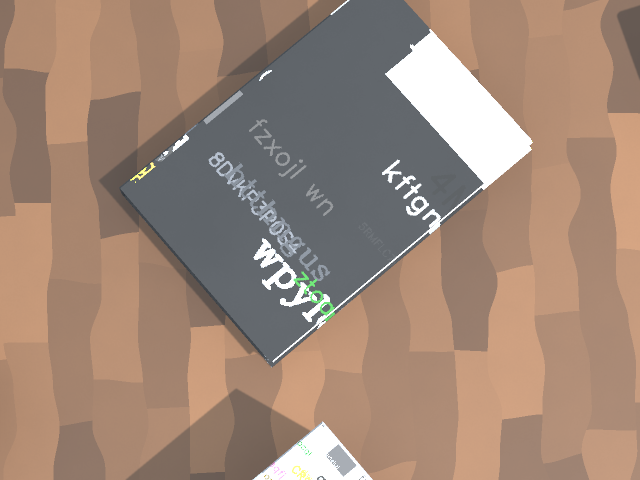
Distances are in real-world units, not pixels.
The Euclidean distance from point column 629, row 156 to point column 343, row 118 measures 0.15 metres.
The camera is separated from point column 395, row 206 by 1.34 metres.
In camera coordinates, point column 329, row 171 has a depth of 1.35 metres.
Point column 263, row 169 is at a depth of 1.35 metres.
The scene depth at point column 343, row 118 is 1.35 metres.
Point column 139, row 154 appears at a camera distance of 1.37 metres.
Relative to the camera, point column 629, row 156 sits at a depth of 1.36 metres.
